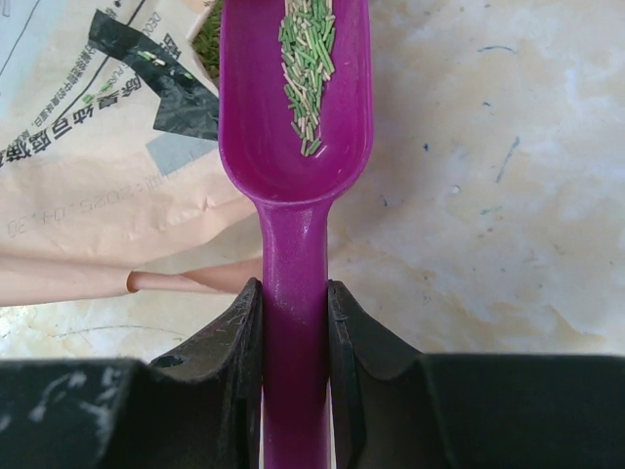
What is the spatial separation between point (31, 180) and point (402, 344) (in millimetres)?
176

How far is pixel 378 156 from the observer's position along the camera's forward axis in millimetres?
198

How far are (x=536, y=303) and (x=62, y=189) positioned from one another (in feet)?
0.73

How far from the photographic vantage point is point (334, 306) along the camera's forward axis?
4.57 inches

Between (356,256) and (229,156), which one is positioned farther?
(356,256)

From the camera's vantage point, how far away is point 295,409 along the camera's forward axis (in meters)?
0.13

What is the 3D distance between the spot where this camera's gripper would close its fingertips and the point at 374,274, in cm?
6.0

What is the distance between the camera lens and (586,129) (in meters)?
0.18

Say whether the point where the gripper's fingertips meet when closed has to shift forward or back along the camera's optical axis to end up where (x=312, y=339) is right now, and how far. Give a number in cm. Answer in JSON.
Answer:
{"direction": "back", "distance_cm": 2.0}

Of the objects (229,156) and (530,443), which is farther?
(229,156)

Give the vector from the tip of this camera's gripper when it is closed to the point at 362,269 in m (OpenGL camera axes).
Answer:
(0.030, 0.004, -0.049)

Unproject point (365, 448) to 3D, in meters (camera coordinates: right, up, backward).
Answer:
(0.009, -0.037, -0.067)

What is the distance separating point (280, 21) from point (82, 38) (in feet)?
0.32

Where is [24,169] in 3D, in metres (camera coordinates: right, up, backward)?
(-0.133, 0.032, -0.175)

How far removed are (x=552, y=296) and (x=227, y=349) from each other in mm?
164

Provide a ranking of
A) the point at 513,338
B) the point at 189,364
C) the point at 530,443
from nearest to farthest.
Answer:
the point at 530,443
the point at 189,364
the point at 513,338

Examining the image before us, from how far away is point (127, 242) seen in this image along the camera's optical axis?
151mm

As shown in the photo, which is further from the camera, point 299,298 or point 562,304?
point 562,304

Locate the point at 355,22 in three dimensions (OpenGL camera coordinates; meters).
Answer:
(0.017, 0.081, -0.144)

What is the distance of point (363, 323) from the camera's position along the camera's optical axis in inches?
3.92

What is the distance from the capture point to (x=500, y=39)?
7.38 inches

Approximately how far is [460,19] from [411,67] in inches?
1.32

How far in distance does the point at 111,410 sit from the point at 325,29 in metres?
0.15

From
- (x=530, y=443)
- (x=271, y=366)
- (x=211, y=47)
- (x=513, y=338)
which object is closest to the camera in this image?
(x=530, y=443)

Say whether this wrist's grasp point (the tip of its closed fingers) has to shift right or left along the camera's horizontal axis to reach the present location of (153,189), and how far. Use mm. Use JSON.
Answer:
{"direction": "left", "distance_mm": 63}

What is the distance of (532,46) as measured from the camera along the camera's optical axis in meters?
0.18

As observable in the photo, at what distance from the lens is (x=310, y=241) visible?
13.1 centimetres
